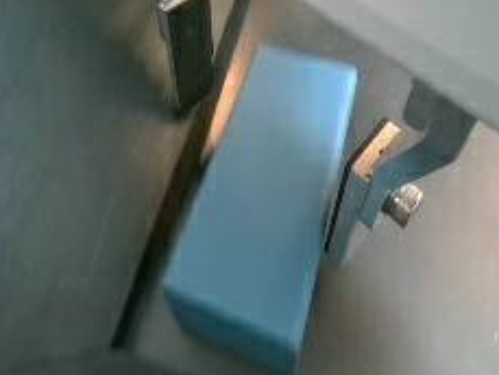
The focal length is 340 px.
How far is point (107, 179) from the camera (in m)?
0.141
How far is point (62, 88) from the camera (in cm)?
13.6
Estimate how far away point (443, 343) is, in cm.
13.2
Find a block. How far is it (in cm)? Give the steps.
Pixel: (242, 269)
Endpoints: (199, 192), (322, 220)
Size in the image = sqrt((322 - 199)^2 + (220 - 192)^2) = 126 px
True size ≈ 4.7 cm
Distance = focal length * true size / size in the image = 340 * 4.7 / 126 = 12.7 cm
